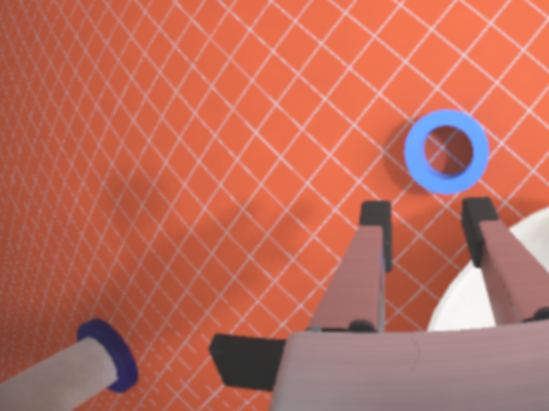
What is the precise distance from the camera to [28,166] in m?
0.479

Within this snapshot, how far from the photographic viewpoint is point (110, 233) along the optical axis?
1.344 ft

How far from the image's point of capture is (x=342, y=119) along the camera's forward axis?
0.266 metres

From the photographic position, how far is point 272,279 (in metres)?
0.322

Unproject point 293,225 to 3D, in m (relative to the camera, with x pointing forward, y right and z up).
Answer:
(0.301, 0.013, -0.014)

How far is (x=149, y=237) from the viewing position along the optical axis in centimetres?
37.9

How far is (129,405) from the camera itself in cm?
48.2

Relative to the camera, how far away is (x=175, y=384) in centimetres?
41.8

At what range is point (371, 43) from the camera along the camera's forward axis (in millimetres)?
245

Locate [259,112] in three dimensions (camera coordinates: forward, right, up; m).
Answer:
(0.296, -0.012, 0.066)

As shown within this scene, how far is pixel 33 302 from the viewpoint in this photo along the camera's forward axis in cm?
55.0
